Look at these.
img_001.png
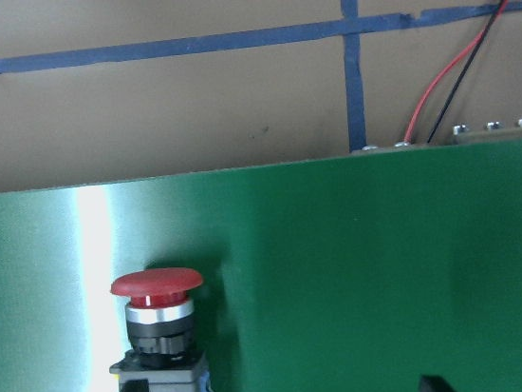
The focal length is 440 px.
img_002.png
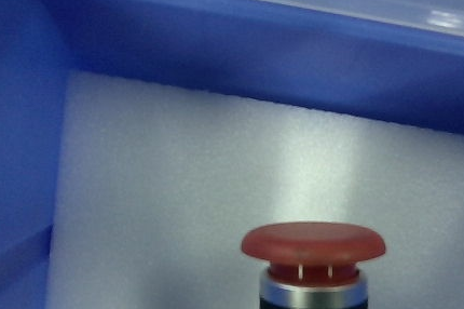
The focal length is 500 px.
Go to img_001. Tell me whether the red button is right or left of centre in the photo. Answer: left
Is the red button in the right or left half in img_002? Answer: right
